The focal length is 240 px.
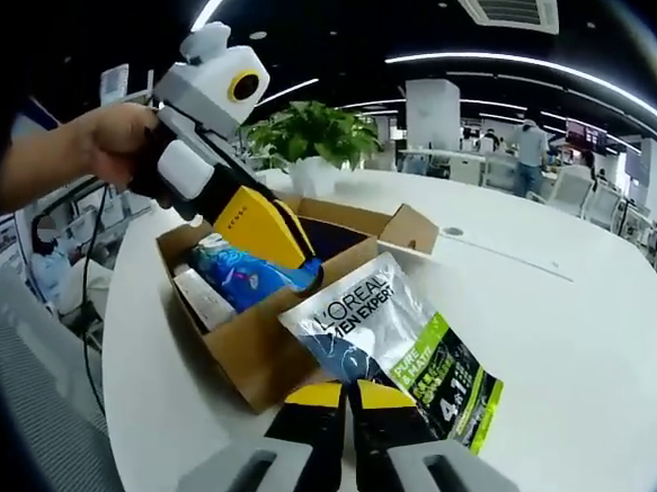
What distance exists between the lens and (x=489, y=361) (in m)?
0.157

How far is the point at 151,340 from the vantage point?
223 mm

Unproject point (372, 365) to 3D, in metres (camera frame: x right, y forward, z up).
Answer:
(0.022, 0.109, -0.061)

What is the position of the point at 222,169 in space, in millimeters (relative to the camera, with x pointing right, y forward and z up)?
(-50, 101, 37)

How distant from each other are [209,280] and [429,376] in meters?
0.274

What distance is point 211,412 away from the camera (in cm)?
14.4

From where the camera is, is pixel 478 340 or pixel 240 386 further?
pixel 478 340

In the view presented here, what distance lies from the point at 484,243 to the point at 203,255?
0.454 m

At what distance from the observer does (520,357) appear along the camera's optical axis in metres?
0.150

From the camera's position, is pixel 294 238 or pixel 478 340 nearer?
pixel 294 238

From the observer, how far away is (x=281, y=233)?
112 mm

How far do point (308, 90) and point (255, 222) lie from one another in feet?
20.463

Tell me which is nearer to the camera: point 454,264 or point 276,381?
point 276,381

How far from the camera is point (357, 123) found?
0.651m

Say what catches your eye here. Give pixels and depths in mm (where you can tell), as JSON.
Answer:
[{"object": "white worktop", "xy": [565, 352]}, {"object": "open shoe box", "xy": [260, 352], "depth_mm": 135}, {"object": "silver-and-green foil pouch", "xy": [396, 347]}, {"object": "blue plastic pack", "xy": [248, 276], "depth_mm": 233}]

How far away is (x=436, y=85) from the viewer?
3.932 meters

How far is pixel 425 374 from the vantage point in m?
0.113

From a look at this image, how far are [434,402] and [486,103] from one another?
6.735m
